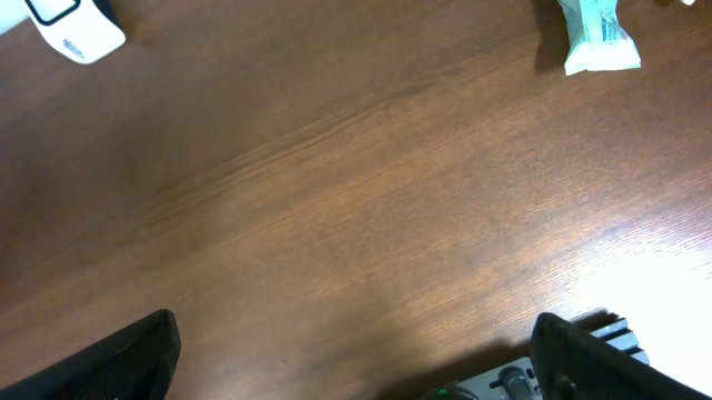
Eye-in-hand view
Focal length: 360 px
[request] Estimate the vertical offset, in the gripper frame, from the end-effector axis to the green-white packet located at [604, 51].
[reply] 5.6 cm up
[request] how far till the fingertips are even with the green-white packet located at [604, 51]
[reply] About 33.8 cm
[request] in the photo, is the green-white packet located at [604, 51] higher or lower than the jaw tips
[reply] Higher
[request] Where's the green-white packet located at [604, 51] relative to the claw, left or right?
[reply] Right
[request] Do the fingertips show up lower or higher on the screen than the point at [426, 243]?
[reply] Lower
